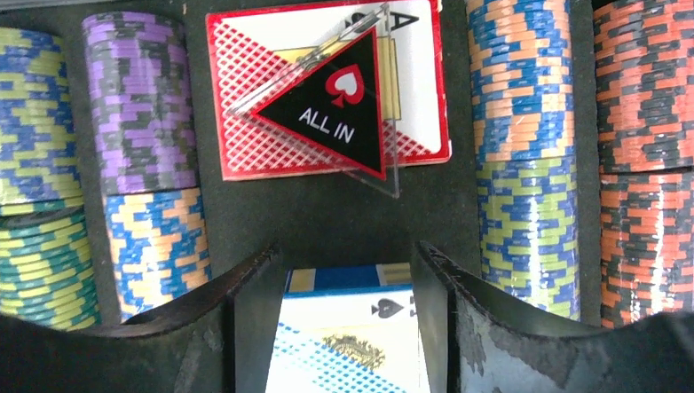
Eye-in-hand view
straight-line distance the surface at (506,83) to the surface at (176,239) (centimetres) = 14.0
the surface at (313,31) depth value (centimetres) = 14.8
lens-to-surface at (176,239) distance (centimetres) = 15.0
farther from viewpoint the surface at (437,384) vs the surface at (524,21) = surface at (524,21)
viewer distance to the surface at (609,48) (centimetres) = 15.0
estimated depth of the surface at (596,92) (centimetres) = 15.6
the surface at (506,83) z-depth (centimetres) = 14.4
